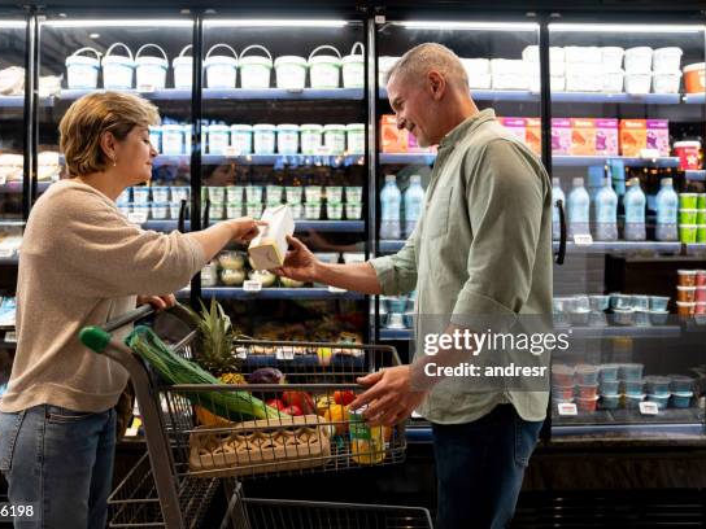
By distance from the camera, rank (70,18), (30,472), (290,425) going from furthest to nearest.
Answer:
(70,18) → (30,472) → (290,425)

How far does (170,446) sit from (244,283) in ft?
7.39

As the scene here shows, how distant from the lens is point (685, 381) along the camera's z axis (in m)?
3.74

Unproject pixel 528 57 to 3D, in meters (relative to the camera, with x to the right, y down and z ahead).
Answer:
(0.90, -1.06, 3.68)

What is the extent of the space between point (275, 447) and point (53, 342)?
628 mm

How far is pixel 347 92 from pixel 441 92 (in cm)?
196

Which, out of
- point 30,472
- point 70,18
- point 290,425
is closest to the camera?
point 290,425

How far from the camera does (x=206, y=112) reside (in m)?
3.78

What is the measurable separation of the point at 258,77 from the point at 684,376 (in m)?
2.68

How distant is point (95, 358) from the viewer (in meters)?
1.69

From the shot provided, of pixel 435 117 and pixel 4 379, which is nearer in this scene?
pixel 435 117

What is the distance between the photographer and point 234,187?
363 cm

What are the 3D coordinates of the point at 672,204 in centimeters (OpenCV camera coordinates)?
(162, -31, 367)

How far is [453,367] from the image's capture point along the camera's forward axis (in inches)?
58.2

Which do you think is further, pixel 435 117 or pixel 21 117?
pixel 21 117

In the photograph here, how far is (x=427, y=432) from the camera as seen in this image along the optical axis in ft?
11.1

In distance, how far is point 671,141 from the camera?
3.74 metres

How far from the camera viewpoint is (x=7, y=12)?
3319 millimetres

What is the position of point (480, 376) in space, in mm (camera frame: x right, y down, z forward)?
(276, 242, 1553)

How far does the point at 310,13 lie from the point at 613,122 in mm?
1634

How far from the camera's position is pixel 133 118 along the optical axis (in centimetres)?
175

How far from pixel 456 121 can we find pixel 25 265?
1.07 metres

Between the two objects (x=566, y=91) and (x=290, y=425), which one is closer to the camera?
(x=290, y=425)
